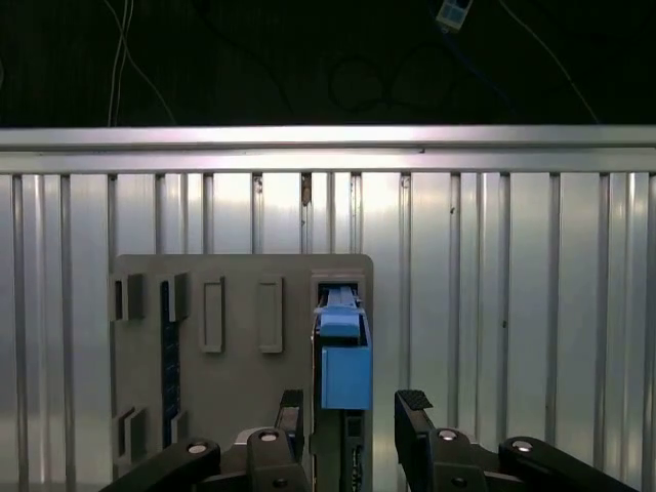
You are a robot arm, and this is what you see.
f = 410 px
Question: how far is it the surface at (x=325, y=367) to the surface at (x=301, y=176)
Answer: Approximately 0.197 meters.

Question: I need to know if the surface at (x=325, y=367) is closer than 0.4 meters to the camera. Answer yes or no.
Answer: Yes.

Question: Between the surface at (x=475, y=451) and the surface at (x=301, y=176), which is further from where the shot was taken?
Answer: It's the surface at (x=301, y=176).

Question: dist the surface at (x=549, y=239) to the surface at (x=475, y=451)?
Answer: They're about 0.266 meters apart.

